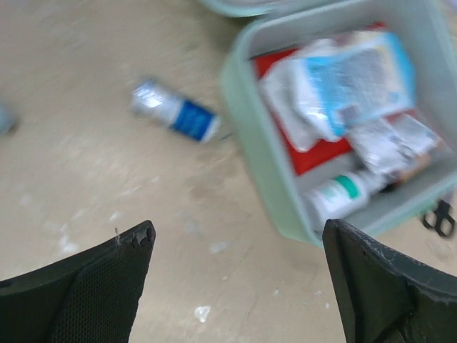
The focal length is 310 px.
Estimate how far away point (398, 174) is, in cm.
34.9
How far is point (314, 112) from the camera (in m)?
0.32
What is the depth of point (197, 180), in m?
0.33
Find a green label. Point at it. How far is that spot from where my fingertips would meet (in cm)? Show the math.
Where the fingertips would meet: at (244, 226), depth ~ 14.8 cm
Green label: at (341, 179), depth ~ 33.8 cm
Forward = object depth - fingertip depth = 33.8 - 14.8 = 19.0 cm
Right of the fingertips ~ 9.6 cm
Down from the fingertips ~ -2.0 cm
Straight-line distance = sqrt(forward**2 + right**2 + down**2) = sqrt(19.0**2 + 9.6**2 + (-2.0)**2) = 21.4 cm
